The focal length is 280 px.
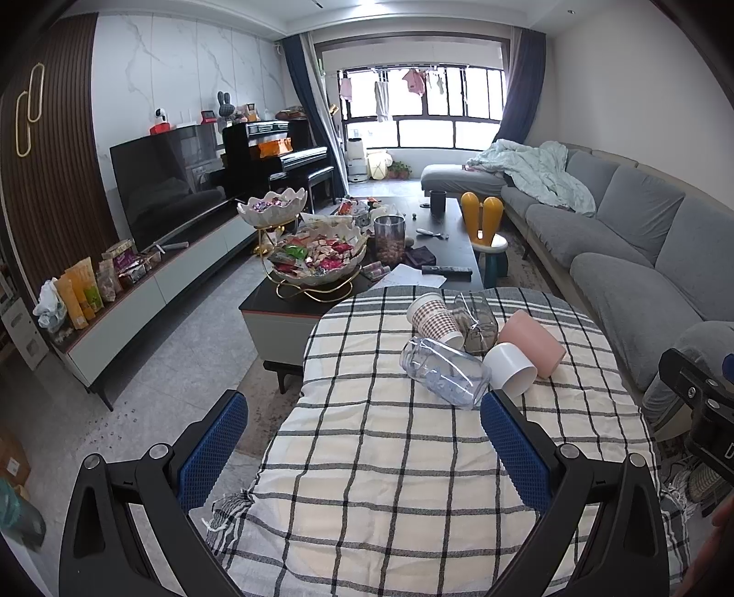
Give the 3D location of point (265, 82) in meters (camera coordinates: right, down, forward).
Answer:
(-1.126, -2.621, 2.290)

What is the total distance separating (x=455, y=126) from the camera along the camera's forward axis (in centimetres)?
371.7

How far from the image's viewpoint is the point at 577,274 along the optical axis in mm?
931

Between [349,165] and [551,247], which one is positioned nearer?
[551,247]

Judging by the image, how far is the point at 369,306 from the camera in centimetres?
57.1

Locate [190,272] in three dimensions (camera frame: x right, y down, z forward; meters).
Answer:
(-1.050, -0.237, 1.465)

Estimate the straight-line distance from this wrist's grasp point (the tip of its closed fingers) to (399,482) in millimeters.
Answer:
230

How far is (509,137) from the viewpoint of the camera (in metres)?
2.447

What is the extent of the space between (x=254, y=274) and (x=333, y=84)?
354.1 cm

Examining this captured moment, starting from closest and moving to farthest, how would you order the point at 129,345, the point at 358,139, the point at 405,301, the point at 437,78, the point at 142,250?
the point at 405,301 → the point at 129,345 → the point at 142,250 → the point at 437,78 → the point at 358,139

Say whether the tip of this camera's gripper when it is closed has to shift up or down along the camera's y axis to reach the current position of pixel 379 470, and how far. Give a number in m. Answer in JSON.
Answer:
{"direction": "down", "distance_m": 0.155}

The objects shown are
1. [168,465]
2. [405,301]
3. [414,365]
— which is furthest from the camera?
[405,301]

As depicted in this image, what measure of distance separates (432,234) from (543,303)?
64.8 centimetres

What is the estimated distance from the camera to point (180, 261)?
4.476 ft

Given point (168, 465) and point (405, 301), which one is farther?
point (405, 301)

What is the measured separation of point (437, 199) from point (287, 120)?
2421mm

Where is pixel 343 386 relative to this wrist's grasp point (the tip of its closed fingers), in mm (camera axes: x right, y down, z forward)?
(-31, 77, 281)

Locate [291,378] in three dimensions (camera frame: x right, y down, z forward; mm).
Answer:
(-280, 258, 1051)

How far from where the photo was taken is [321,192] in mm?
3008

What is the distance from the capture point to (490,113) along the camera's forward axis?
3391 millimetres

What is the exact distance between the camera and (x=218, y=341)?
4.239 ft

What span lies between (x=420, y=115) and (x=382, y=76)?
3.005ft

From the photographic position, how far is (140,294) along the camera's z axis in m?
1.091

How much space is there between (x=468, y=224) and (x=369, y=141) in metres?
3.729

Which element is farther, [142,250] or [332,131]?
[332,131]

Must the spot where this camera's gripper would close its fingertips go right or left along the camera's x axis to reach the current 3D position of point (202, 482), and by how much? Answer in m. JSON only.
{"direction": "left", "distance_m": 0.049}

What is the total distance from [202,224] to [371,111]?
11.242 ft
